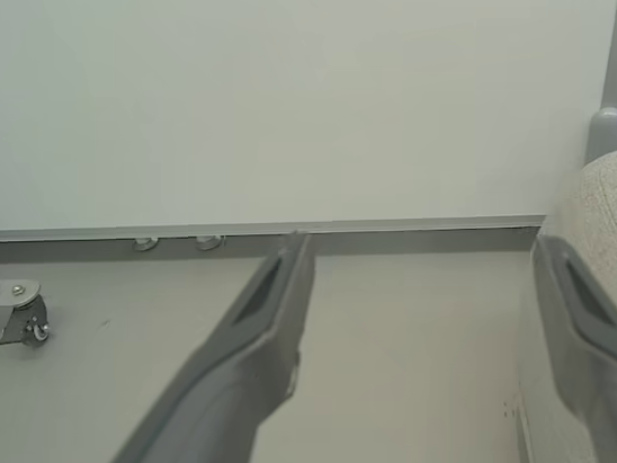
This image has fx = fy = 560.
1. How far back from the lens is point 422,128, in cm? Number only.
66.5
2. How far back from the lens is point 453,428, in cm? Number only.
58.5
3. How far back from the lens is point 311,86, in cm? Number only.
65.4
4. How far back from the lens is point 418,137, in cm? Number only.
67.5
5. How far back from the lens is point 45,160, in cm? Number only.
78.8
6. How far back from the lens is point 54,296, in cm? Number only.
86.9
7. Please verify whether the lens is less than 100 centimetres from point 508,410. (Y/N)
Y
